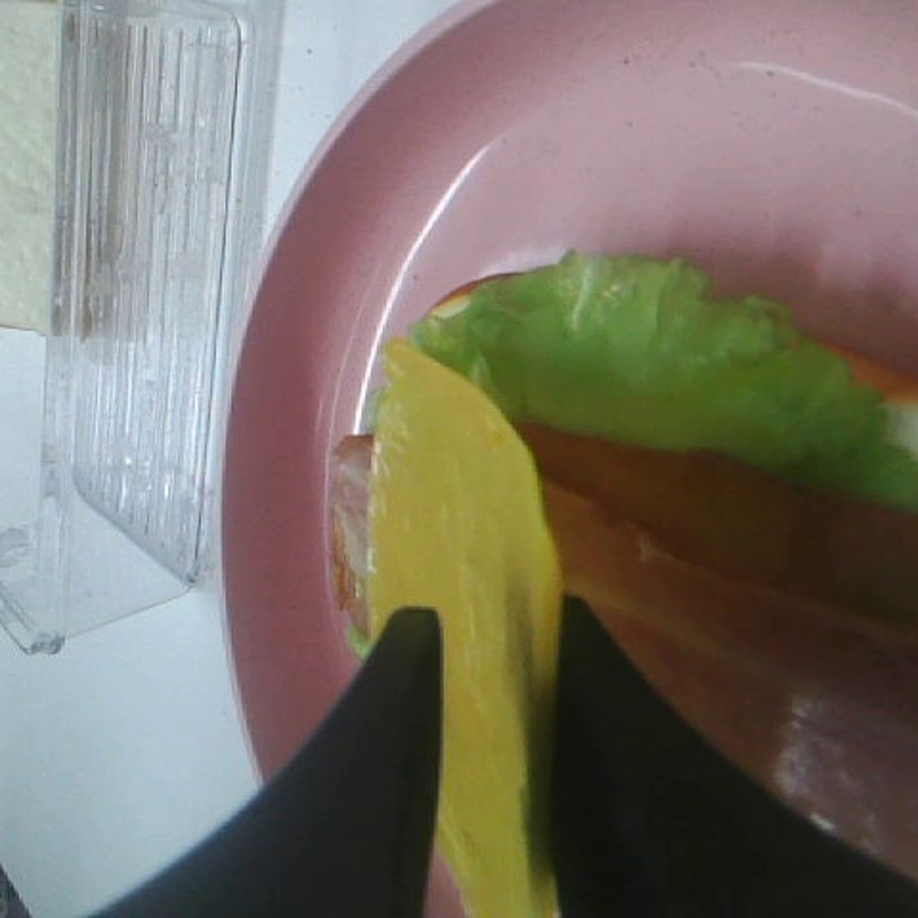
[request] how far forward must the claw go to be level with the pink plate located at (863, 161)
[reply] around 0.04 metres
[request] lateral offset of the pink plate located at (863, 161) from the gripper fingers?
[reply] right: 0.06 metres
